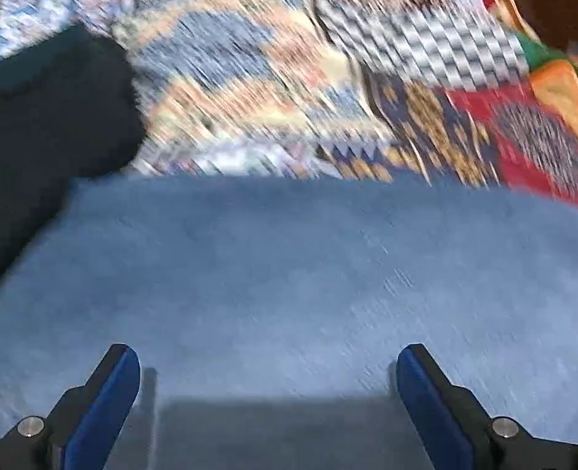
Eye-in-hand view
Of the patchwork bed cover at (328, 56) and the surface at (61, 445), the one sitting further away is the patchwork bed cover at (328, 56).
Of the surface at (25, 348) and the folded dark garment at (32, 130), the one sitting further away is the folded dark garment at (32, 130).
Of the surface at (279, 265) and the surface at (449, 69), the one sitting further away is the surface at (449, 69).
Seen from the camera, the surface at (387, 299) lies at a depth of 141 mm.
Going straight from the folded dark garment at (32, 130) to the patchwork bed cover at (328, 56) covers 231 mm.
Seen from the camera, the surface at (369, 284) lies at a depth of 144 mm.
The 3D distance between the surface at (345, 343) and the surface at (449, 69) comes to 337 mm.
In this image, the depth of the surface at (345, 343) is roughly 131 mm.
